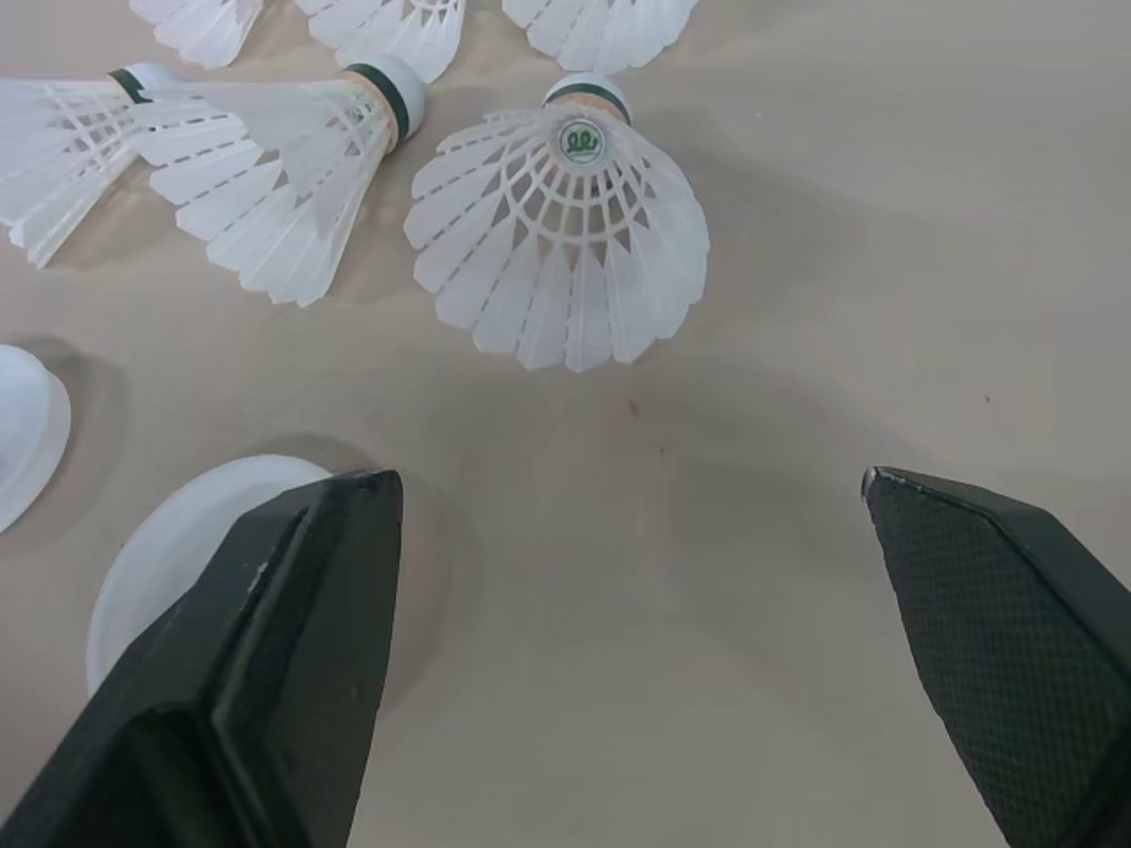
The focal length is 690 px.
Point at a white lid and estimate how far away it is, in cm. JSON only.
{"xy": [174, 543], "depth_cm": 15.9}
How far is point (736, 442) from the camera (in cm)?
14.9
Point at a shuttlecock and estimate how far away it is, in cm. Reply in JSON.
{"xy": [559, 230], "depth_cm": 18.2}
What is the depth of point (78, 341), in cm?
20.0
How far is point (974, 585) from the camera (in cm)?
7.5
